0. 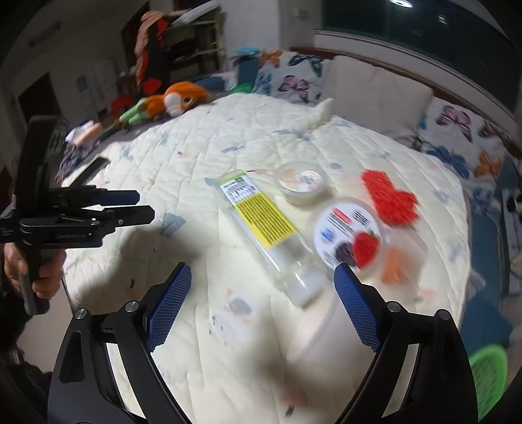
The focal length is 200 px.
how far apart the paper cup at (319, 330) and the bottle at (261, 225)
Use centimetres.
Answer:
approximately 11.8cm
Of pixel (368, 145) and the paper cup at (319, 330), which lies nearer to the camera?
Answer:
the paper cup at (319, 330)
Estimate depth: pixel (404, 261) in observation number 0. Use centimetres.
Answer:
approximately 16.9cm
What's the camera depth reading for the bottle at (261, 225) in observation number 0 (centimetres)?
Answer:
approximately 18.4cm
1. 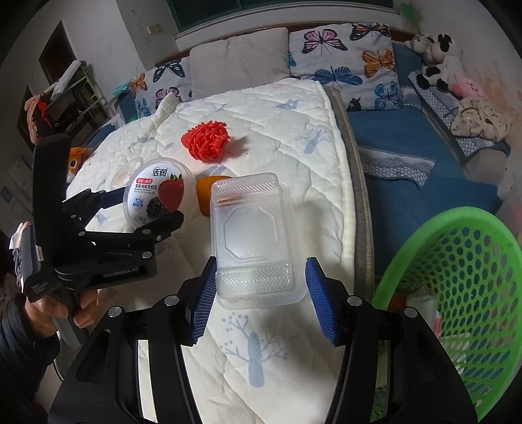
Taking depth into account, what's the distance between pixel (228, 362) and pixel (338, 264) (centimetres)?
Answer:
approximately 11.5cm
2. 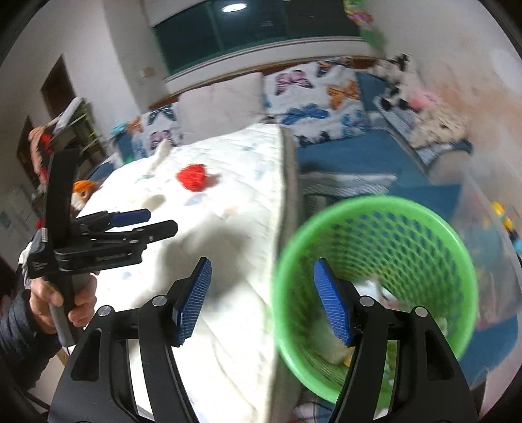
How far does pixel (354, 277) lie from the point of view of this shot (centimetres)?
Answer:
approximately 36.9cm
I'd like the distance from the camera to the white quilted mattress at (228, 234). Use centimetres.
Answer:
approximately 28.6cm
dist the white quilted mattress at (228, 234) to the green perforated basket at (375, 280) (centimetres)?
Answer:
approximately 29.0cm
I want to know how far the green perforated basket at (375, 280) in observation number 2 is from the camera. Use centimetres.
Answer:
approximately 32.9cm
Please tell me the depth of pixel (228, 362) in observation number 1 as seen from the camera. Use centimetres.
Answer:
approximately 11.8cm
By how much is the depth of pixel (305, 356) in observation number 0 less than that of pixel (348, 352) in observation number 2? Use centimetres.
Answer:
9.0cm
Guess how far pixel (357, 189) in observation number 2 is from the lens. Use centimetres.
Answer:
approximately 70.7cm
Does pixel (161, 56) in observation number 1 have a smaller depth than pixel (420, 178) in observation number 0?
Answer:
no
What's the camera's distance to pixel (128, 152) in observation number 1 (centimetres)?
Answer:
approximately 35.6cm
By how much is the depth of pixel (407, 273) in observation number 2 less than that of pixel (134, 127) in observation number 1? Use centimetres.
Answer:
20.4cm
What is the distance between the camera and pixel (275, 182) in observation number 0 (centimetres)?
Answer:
approximately 25.2cm
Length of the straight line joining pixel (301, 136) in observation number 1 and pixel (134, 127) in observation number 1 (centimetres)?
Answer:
approximately 52.1cm
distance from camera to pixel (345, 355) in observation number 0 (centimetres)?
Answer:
approximately 14.2cm
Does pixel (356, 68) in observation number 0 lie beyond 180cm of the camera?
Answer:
no
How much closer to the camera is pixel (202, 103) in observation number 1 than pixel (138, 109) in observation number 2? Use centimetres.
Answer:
93.2cm
